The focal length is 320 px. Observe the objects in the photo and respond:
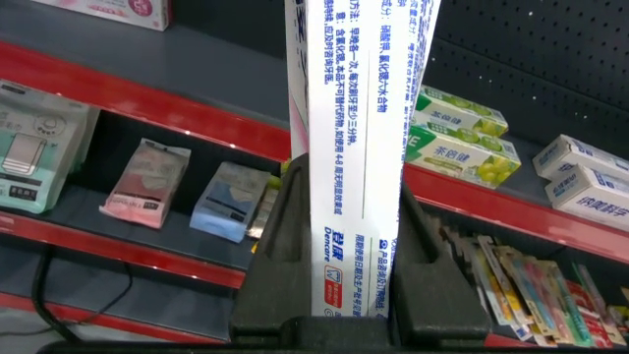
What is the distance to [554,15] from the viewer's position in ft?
1.761

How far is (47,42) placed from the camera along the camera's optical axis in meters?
0.354

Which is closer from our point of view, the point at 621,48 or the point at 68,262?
the point at 621,48

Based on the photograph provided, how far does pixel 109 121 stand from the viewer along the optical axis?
786 millimetres

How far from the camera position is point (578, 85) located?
0.607 m

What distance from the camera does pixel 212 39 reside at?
45.2cm

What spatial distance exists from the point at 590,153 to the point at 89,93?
62.7 cm

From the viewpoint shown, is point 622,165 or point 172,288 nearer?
point 622,165

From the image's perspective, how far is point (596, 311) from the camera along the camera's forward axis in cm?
83.3

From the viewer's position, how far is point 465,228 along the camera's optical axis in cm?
86.9

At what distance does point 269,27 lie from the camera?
528 millimetres

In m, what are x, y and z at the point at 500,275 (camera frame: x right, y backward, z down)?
(0.480, -0.809, 0.249)

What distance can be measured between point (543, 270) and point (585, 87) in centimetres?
50.4

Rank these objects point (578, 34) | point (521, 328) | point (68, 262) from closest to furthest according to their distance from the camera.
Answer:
point (578, 34)
point (521, 328)
point (68, 262)

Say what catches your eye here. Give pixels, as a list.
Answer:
- tall white box [354,99]

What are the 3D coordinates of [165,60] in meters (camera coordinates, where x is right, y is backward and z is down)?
(-0.172, -0.388, -0.139)

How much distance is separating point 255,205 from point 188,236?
15.6 centimetres

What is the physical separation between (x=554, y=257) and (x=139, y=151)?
113.3 cm
